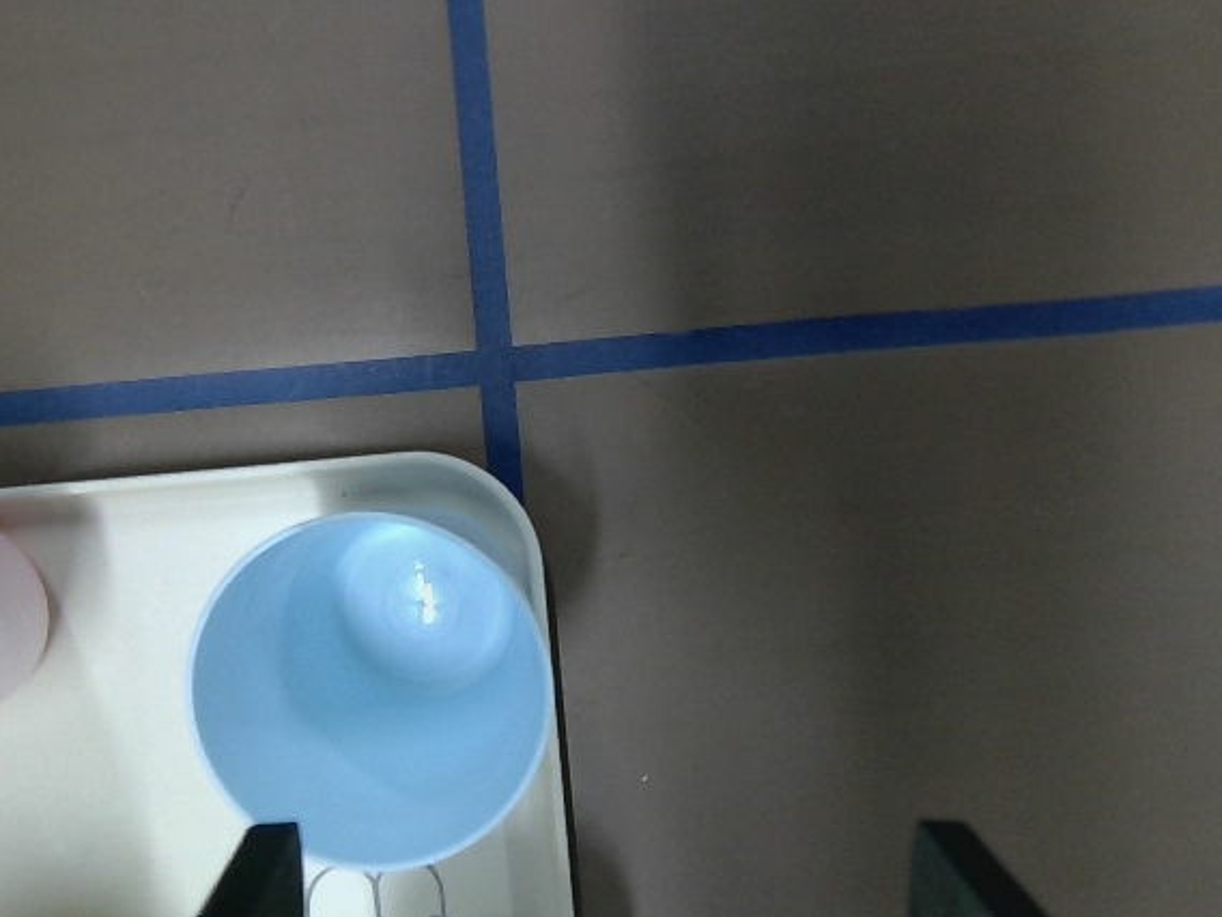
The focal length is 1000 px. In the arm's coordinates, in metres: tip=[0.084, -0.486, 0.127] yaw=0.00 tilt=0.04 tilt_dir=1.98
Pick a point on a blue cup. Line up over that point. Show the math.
Blue cup: at (373, 679)
Spot straight below the gripper: (593, 647)
Error right in the picture ≈ -0.063 m
Error up in the picture ≈ -0.005 m
Picture right, in the arm's axes = (cos(yaw), sin(yaw)) = (cos(0.00), sin(0.00)) = (1.000, 0.000)
Picture up, in the arm's axes = (-sin(yaw), cos(yaw)) = (0.000, 1.000)
Move = error right · picture right + error up · picture up = -0.063 · (1.000, 0.000) + (-0.005) · (0.000, 1.000) = (-0.063, -0.005) m
New position = tip + move = (0.084, -0.486) + (-0.063, -0.005) = (0.021, -0.491) m
Length of the move = √((-0.063)² + (-0.005)²) = 0.063 m
Lined up already (within 0.02 m)? 0.063 ≥ 0.02, so no
